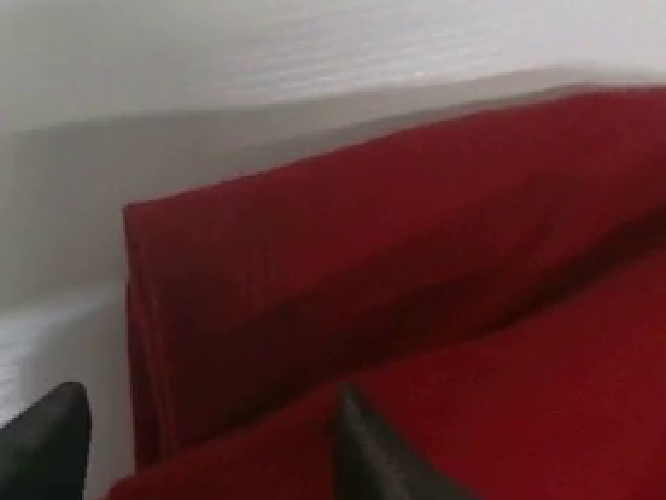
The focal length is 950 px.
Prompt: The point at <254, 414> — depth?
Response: Roughly 6.5 in

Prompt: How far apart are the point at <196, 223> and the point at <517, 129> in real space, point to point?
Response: Roughly 2.6 in

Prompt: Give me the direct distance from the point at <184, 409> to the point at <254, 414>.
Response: Roughly 0.5 in

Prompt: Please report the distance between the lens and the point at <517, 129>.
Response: Roughly 7.2 in

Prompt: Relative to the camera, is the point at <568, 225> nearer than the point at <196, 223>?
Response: No

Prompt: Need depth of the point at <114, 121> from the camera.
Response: Roughly 6.3 in

